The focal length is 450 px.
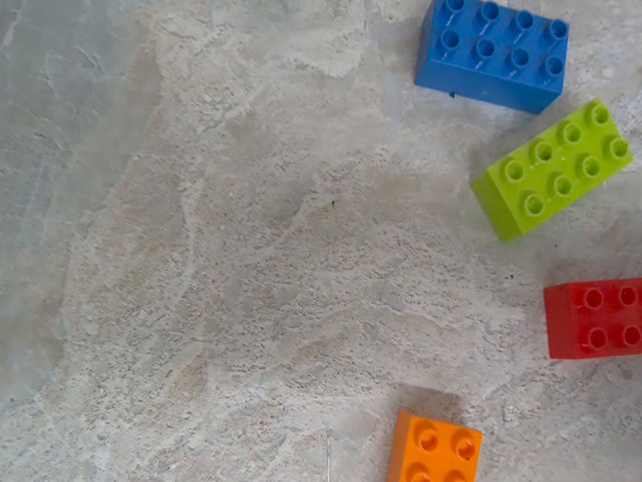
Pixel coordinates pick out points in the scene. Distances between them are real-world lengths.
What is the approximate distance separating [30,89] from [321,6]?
131 millimetres

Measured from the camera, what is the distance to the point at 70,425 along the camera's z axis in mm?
176

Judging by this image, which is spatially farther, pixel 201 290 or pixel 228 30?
pixel 228 30

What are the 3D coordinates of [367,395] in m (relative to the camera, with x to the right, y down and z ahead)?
(0.020, 0.063, 0.187)

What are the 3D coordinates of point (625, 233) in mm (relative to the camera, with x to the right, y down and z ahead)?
(147, -2, 213)

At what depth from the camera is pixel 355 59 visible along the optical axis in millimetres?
219

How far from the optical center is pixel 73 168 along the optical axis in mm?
198

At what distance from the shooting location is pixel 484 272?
0.203m

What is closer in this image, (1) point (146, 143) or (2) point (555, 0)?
(1) point (146, 143)

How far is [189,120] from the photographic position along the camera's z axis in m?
0.206

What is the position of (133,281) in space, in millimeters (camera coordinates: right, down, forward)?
(-78, 17, 190)

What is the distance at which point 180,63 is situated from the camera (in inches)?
8.31

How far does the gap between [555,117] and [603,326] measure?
0.319ft

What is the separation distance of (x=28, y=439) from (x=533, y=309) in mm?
222

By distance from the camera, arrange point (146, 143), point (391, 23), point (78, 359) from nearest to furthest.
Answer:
point (78, 359) < point (146, 143) < point (391, 23)

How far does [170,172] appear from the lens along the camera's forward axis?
0.658 ft

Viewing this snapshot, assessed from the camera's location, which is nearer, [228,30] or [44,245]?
[44,245]

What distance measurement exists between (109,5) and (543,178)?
0.659 feet

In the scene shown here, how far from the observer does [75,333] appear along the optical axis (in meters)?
0.183

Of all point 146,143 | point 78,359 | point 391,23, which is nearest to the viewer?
point 78,359

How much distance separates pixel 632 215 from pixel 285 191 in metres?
0.167

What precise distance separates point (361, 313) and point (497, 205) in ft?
0.245

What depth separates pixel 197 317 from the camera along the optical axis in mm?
188
